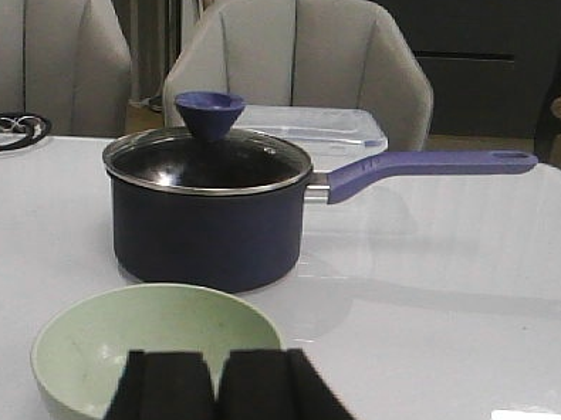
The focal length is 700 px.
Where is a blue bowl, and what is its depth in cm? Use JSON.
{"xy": [209, 114], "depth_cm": 54.4}
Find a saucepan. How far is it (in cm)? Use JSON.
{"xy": [205, 206], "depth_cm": 50.9}
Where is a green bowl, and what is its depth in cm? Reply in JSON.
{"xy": [80, 351], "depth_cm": 42.5}
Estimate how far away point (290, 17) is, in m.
1.34
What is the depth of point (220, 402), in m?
0.10
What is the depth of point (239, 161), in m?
0.57
